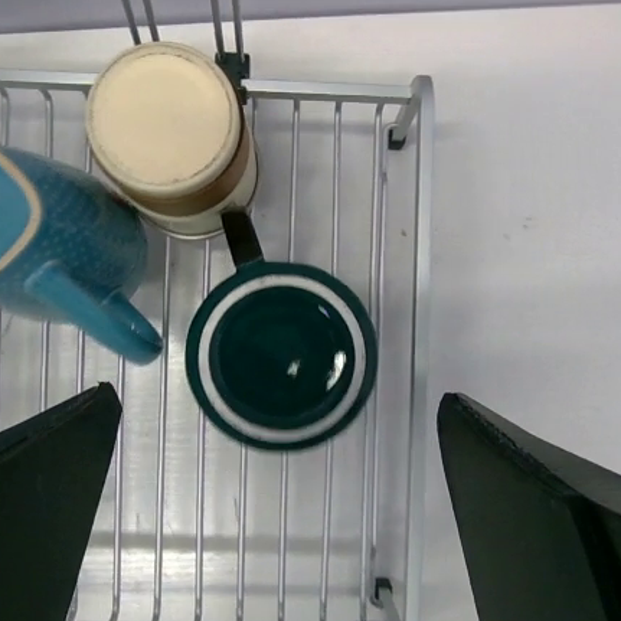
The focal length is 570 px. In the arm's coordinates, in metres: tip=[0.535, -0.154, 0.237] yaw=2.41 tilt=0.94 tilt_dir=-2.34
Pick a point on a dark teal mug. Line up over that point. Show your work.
Dark teal mug: pixel (283, 342)
Spot straight below the gripper: (274, 388)
Error right in the picture ≈ 0.004 m
Error up in the picture ≈ 0.020 m
Picture right, in the arm's axes = (cos(yaw), sin(yaw)) = (cos(2.41), sin(2.41)) = (-0.744, 0.668)
Picture up, in the arm's axes = (-sin(yaw), cos(yaw)) = (-0.668, -0.744)
Move = error right * picture right + error up * picture up = 0.004 * (-0.744, 0.668) + 0.020 * (-0.668, -0.744) = (-0.016, -0.012) m
Target = tip + move = (0.535, -0.154) + (-0.016, -0.012) = (0.519, -0.166) m
Distance to move = sqrt((-0.016)^2 + (-0.012)^2) = 0.02000 m
Lined up before moving (within 0.02 m)? 0.02000 >= 0.02, so no
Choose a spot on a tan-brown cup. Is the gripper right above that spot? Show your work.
Tan-brown cup: pixel (167, 133)
Spot straight below the gripper: (274, 388)
Error right in the picture ≈ -0.045 m
Error up in the picture ≈ 0.106 m
Picture right, in the arm's axes = (cos(yaw), sin(yaw)) = (cos(2.41), sin(2.41)) = (-0.744, 0.668)
Picture up, in the arm's axes = (-sin(yaw), cos(yaw)) = (-0.668, -0.744)
Move = error right * picture right + error up * picture up = -0.045 * (-0.744, 0.668) + 0.106 * (-0.668, -0.744) = (-0.037, -0.109) m
Target = tip + move = (0.535, -0.154) + (-0.037, -0.109) = (0.498, -0.263) m
Distance to move = sqrt((-0.037)^2 + (-0.109)^2) = 0.115 m
Lined up (within 0.02 m)? 0.115 >= 0.02, so no
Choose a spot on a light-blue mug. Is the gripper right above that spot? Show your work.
Light-blue mug: pixel (15, 224)
Spot straight below the gripper: (274, 388)
Error right in the picture ≈ -0.099 m
Error up in the picture ≈ 0.063 m
Picture right, in the arm's axes = (cos(yaw), sin(yaw)) = (cos(2.41), sin(2.41)) = (-0.744, 0.668)
Picture up, in the arm's axes = (-sin(yaw), cos(yaw)) = (-0.668, -0.744)
Move = error right * picture right + error up * picture up = -0.099 * (-0.744, 0.668) + 0.063 * (-0.668, -0.744) = (0.032, -0.113) m
Target = tip + move = (0.535, -0.154) + (0.032, -0.113) = (0.567, -0.267) m
Distance to move = sqrt(0.032^2 + (-0.113)^2) = 0.117 m
Lined up (within 0.02 m)? 0.117 >= 0.02, so no
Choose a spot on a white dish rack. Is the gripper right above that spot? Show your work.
White dish rack: pixel (229, 546)
Spot straight below the gripper: (274, 388)
Error right in the picture ≈ -0.026 m
Error up in the picture ≈ -0.108 m
Picture right, in the arm's axes = (cos(yaw), sin(yaw)) = (cos(2.41), sin(2.41)) = (-0.744, 0.668)
Picture up, in the arm's axes = (-sin(yaw), cos(yaw)) = (-0.668, -0.744)
Move = error right * picture right + error up * picture up = -0.026 * (-0.744, 0.668) + (-0.108) * (-0.668, -0.744) = (0.091, 0.063) m
Target = tip + move = (0.535, -0.154) + (0.091, 0.063) = (0.626, -0.091) m
Distance to move = sqrt(0.091^2 + 0.063^2) = 0.111 m
Lined up (within 0.02 m)? 0.111 >= 0.02, so no
